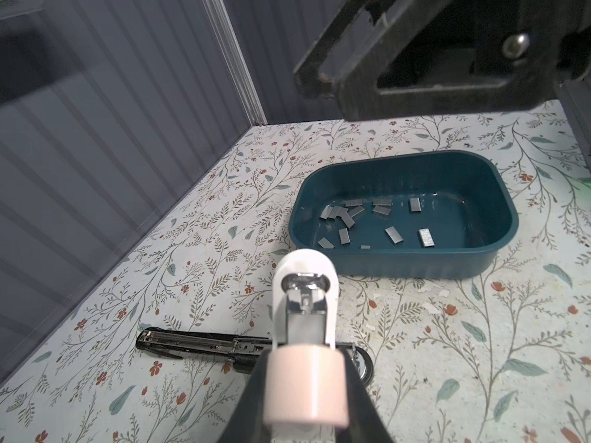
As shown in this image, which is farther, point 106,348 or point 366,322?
point 106,348

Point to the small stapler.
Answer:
(306, 292)

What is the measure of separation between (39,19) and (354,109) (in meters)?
0.580

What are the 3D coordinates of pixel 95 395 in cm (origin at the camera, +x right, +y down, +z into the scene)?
(-25.2, 20.5, 32.0)

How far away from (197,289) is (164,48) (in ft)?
1.687

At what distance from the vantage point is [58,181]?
44.0cm

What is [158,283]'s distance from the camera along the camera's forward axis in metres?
0.425

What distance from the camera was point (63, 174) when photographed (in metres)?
0.444

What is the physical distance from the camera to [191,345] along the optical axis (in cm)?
29.5

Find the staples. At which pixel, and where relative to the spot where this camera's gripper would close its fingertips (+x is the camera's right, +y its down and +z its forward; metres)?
[347, 217], offset (0.078, -0.057, 0.289)

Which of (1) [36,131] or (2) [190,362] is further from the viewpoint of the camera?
(1) [36,131]

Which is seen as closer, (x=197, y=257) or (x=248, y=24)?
(x=197, y=257)

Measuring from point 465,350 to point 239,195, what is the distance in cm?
44.8

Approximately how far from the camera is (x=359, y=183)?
0.394 meters

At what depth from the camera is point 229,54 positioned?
0.712 metres

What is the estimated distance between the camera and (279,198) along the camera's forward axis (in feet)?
1.597

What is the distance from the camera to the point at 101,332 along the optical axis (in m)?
0.387

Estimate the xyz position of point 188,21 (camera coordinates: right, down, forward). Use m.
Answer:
(-0.259, -0.453, 0.611)

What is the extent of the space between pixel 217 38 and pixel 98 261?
597 millimetres
